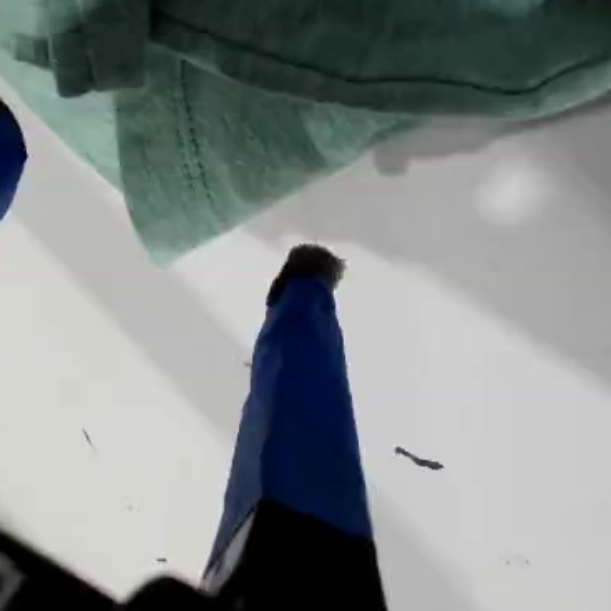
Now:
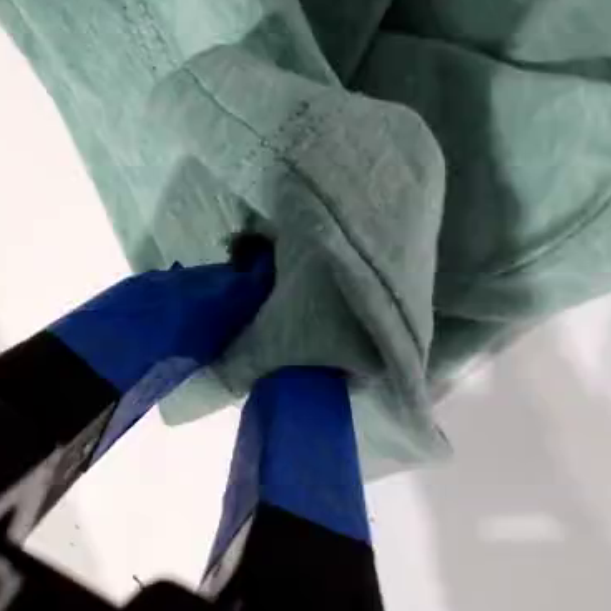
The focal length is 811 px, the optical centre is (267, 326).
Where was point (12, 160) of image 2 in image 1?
out of view
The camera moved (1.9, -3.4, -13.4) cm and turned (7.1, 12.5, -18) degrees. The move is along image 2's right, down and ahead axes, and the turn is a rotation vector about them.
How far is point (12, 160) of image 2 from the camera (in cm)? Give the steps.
In image 1: out of view, so can't triangulate
Estimated depth ≈ 28.0 cm
